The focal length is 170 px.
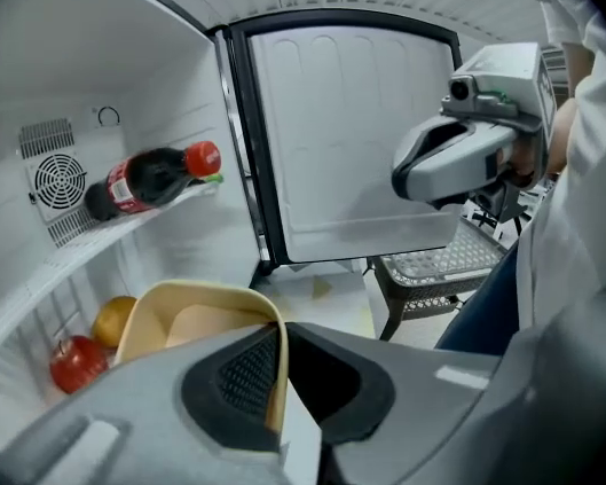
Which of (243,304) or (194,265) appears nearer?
(243,304)

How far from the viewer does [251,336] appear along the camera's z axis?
8.3 centimetres

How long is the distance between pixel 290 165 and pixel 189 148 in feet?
0.567

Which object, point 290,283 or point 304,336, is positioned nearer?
point 304,336

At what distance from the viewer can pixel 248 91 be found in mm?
198

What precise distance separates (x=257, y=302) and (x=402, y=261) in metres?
0.565

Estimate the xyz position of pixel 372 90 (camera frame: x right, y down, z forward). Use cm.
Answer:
(11.3, -23.0, 20.6)

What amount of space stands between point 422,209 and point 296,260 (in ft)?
0.824

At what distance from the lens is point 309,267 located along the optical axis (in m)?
0.405

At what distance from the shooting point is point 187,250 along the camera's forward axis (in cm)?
34.4

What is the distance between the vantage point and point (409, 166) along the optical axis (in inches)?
4.17

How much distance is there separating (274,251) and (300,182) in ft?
0.460

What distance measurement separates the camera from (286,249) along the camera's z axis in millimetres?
312

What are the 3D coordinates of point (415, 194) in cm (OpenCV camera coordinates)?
(7.5, -3.1, 10.4)

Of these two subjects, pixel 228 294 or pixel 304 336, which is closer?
pixel 304 336

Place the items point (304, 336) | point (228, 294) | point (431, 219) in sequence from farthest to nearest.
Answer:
point (431, 219) → point (228, 294) → point (304, 336)

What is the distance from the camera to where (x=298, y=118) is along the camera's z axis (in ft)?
0.748

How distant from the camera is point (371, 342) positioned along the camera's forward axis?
7.4 centimetres

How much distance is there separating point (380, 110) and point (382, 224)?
18.8cm

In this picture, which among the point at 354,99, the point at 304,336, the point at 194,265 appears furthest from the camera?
the point at 194,265

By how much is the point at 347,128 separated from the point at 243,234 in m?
0.263

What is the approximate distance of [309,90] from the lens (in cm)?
20.7

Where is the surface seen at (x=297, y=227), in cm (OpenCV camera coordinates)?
(-1.0, -2.6, 30.4)
